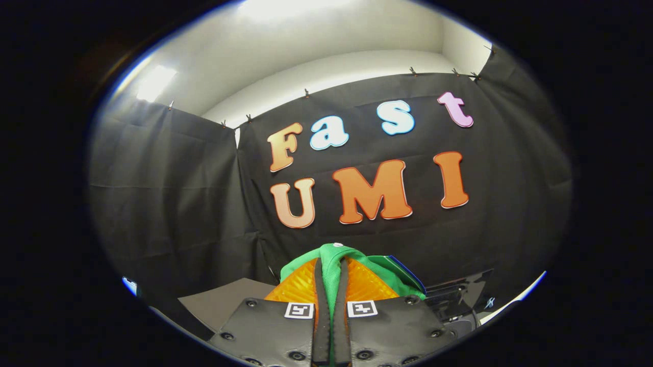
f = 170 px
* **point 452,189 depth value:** 683 mm.
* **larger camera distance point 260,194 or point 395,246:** Point 260,194.
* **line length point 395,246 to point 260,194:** 973 mm.
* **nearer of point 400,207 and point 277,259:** Point 400,207.
